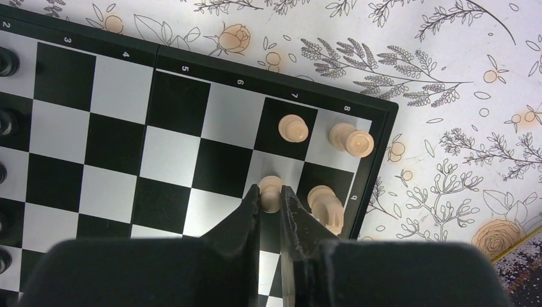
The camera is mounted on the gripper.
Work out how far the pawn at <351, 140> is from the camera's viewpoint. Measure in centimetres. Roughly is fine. 13cm.
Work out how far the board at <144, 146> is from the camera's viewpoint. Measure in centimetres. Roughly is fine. 16cm.
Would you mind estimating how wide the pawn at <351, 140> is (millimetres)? 12mm.
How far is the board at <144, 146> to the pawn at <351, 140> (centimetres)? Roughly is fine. 12cm.
